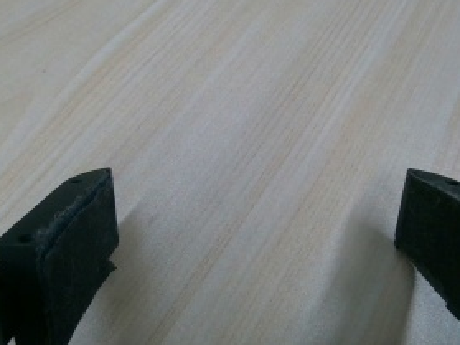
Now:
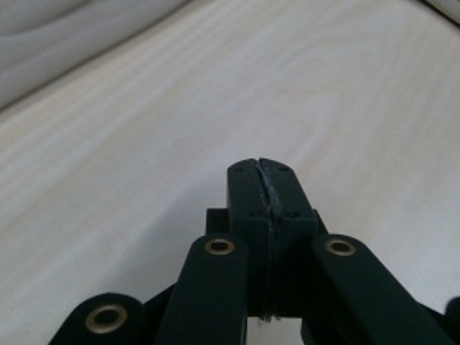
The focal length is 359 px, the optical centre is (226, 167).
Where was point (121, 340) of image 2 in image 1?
on the gripper
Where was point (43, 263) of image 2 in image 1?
out of view
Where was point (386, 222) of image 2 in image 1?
[237, 52]
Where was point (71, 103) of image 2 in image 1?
out of view
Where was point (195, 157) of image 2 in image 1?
[50, 24]
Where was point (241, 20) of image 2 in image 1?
out of view
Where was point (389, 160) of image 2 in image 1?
[243, 5]
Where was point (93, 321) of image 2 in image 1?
on the gripper
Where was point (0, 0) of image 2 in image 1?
out of view
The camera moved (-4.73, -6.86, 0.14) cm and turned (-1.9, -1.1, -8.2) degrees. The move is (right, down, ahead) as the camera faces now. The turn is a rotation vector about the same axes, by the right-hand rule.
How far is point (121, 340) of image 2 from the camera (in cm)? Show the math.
Match in image 1: it moves with the camera, so can't triangulate
Depth by eye ≈ 5.2 cm
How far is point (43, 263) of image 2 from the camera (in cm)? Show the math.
Match in image 1: out of view, so can't triangulate
Depth by eye ≈ 12.2 cm
